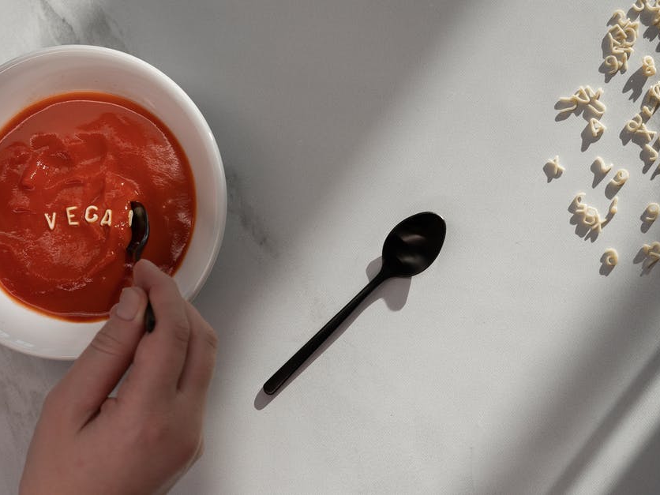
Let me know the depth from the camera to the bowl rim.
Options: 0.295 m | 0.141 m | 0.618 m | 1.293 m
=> 0.618 m
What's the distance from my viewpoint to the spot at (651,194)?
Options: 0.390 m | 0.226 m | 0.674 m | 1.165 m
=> 0.674 m
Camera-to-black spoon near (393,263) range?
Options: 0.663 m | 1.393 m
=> 0.663 m
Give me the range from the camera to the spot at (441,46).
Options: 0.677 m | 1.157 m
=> 0.677 m
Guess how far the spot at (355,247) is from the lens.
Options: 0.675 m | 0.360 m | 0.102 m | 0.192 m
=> 0.675 m
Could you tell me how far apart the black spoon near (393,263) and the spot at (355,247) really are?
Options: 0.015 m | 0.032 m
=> 0.032 m
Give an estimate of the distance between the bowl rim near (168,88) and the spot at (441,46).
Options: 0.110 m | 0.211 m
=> 0.211 m
